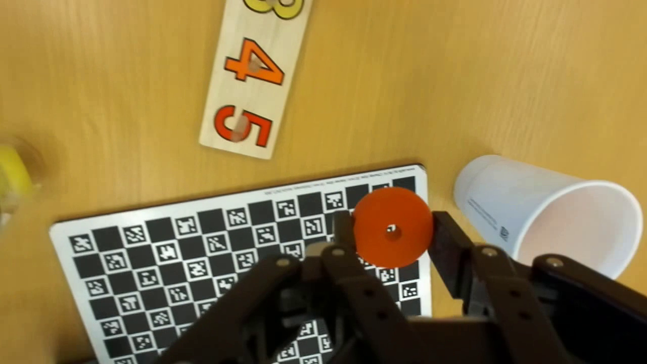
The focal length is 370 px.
Is the single flat orange coin at [392, 212] less than 8 cm out from the lens? Reply YES or NO.
=> NO
Depth comparison between the spot at pixel [337, 190] and the spot at pixel [523, 300]: which is farther? Use a full sentence.
=> Measured from the camera, the farther of the spot at pixel [337, 190] and the spot at pixel [523, 300] is the spot at pixel [337, 190].
I'd like the distance from the camera to the spot at pixel [59, 101]. Use a full sentence.
=> In this image, the depth of the spot at pixel [59, 101] is roughly 25.6 cm.
10 cm: is the spot at pixel [473, 120] farther than that from the camera? Reply YES or NO.
=> YES
Let me check the distance from the spot at pixel [337, 190] to the single flat orange coin at [392, 212]. Use a full sentence.
=> A string stretched from the spot at pixel [337, 190] to the single flat orange coin at [392, 212] would measure 14.5 cm.
Estimate how far from the lens the spot at pixel [58, 217] is. Use a full sentence.
=> The spot at pixel [58, 217] is at a depth of 28.5 cm.
Need depth of the spot at pixel [311, 72] from the camera. Use a full sentence.
=> The camera sees the spot at pixel [311, 72] at a depth of 27.5 cm.
